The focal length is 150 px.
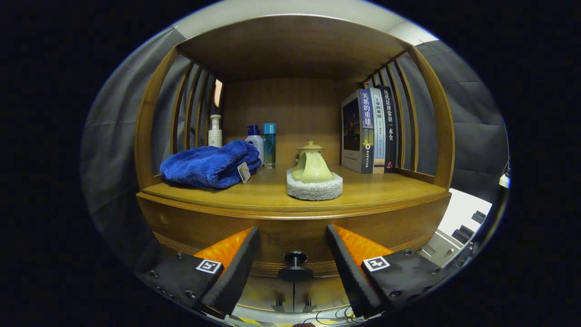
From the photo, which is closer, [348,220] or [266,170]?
[348,220]

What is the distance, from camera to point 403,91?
26.3cm

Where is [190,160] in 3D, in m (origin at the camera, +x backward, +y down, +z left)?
(-0.229, -0.019, 0.195)

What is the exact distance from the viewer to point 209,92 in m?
0.38

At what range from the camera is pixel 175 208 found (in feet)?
0.51

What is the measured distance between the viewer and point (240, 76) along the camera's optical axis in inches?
17.40

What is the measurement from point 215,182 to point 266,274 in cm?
17.6

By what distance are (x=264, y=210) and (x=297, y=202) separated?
0.04 m

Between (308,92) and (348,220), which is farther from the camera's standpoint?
(308,92)

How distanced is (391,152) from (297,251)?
0.35 metres

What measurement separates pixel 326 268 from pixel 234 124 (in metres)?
0.58

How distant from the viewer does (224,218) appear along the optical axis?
154 mm

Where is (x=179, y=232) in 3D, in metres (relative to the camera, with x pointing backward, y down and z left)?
(-0.161, 0.115, 0.183)

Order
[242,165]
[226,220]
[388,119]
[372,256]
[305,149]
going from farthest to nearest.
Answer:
[305,149]
[388,119]
[242,165]
[226,220]
[372,256]

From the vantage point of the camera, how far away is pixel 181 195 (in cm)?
17.7

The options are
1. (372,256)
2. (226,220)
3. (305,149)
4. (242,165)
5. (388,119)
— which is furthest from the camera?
(305,149)

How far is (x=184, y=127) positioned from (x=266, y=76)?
0.38 meters

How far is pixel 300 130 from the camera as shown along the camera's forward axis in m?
0.53

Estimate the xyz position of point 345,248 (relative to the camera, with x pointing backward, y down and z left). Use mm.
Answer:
(-96, 70, -40)

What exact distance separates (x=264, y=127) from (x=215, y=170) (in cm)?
27.8

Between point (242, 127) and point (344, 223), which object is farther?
point (242, 127)

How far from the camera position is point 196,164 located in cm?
20.4

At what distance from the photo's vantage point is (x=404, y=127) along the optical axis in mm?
292
